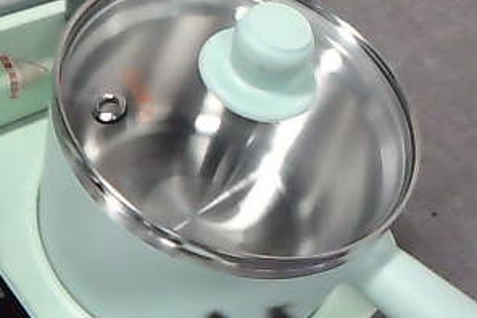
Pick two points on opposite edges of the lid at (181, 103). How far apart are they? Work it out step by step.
Real size: about 15.2 cm
Opposite edges: (58, 61), (410, 182)
Apparent size = sqrt((410 - 58)^2 + (182 - 61)^2) = 372 px
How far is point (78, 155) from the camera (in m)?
0.27
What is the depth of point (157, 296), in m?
0.29
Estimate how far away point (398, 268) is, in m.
0.31
